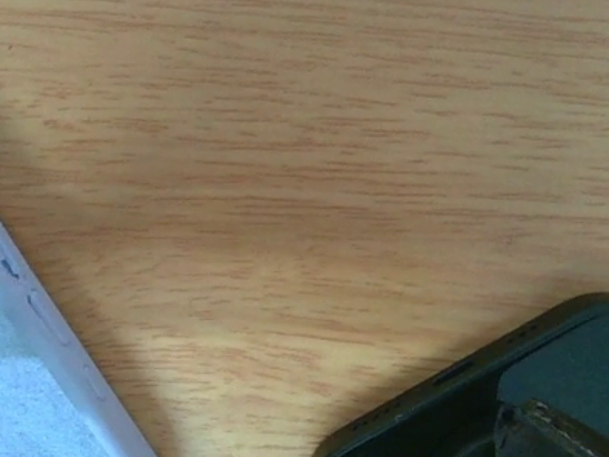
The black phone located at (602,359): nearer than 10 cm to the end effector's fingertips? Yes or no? yes
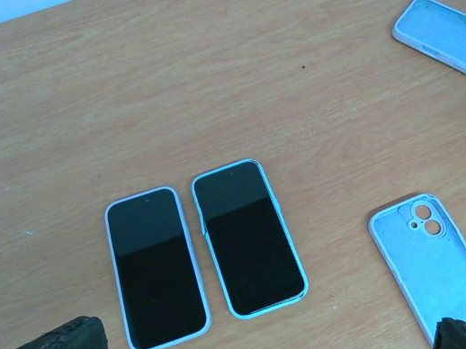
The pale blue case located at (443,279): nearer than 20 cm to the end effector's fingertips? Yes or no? no
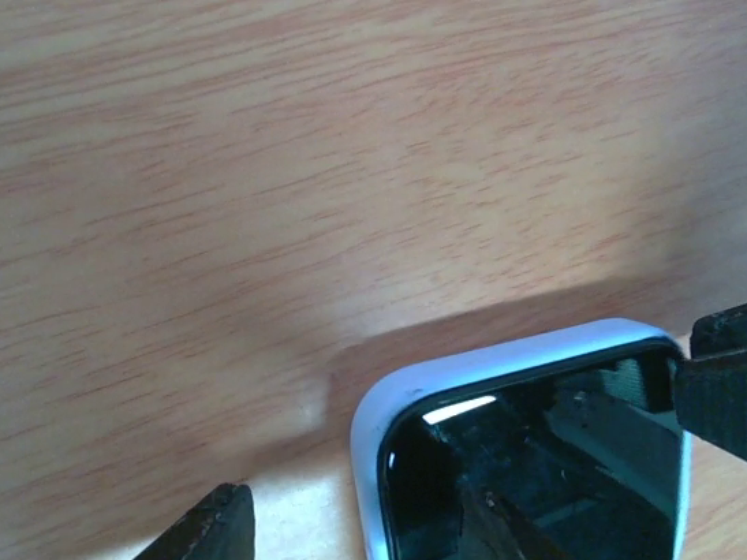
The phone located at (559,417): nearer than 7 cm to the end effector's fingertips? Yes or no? yes
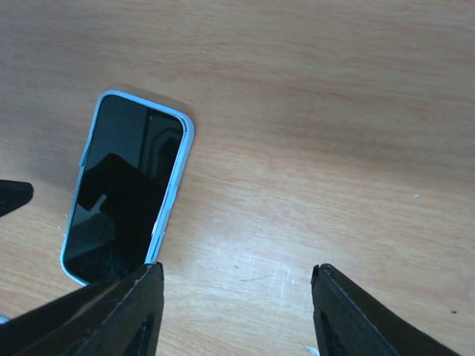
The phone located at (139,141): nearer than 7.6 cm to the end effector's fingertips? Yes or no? no
